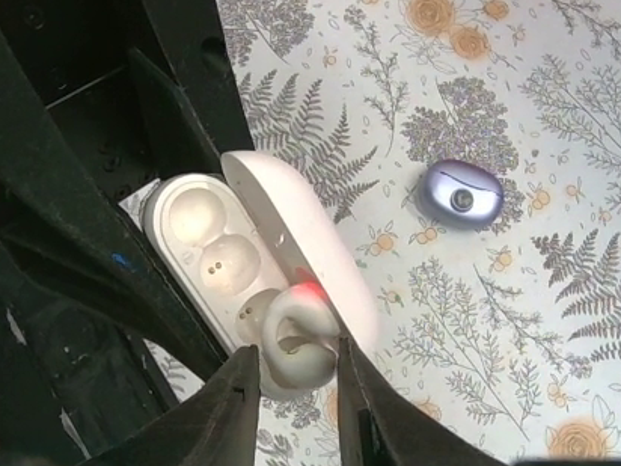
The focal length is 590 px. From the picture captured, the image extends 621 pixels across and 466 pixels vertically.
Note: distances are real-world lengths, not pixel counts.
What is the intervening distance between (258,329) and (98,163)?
0.247ft

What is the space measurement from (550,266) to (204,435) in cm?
42.9

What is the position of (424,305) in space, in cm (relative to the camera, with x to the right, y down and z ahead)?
(8.7, 5.6, 45.3)

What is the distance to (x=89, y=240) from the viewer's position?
138mm

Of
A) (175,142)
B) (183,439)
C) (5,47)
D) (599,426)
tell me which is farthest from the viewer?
(599,426)

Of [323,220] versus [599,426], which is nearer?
[323,220]

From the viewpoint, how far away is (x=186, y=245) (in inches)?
5.71

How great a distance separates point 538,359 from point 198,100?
381 millimetres

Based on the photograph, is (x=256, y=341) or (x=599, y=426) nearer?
(x=256, y=341)

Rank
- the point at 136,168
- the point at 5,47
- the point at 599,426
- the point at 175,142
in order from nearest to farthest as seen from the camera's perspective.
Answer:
the point at 5,47
the point at 175,142
the point at 136,168
the point at 599,426

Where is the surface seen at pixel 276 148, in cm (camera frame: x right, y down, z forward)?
(-2.7, -6.6, 47.7)

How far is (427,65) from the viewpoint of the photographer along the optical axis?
1.630 ft

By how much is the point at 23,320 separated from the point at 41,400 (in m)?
0.062

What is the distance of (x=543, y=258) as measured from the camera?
46.4 cm

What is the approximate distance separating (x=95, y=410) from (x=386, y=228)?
0.854 feet

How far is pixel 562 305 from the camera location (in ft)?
1.498

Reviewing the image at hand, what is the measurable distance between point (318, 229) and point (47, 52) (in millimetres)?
81

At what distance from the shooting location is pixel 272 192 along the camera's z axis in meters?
0.140

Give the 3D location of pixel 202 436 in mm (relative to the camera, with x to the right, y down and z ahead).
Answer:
(-16, 30, 84)

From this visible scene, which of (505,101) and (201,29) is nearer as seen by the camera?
(201,29)

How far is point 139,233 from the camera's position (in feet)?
0.478

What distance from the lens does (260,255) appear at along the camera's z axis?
15.3 cm

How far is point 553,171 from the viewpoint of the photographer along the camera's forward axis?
1.576 feet
